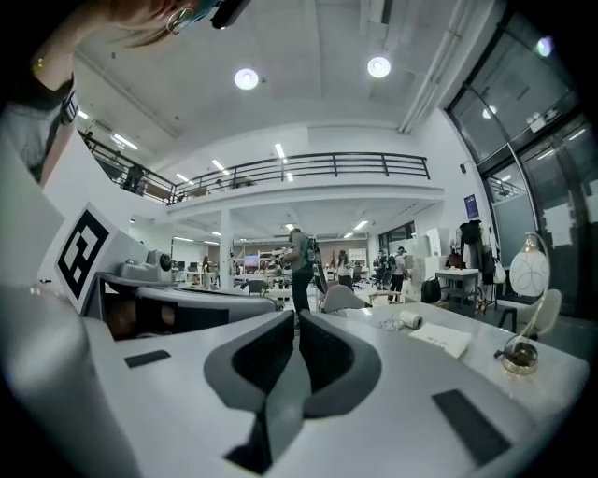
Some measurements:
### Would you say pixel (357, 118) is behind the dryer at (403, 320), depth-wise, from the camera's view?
yes

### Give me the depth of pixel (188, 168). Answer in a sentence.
I'd say 4.86 m.

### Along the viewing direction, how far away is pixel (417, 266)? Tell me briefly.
Roughly 3.10 m.

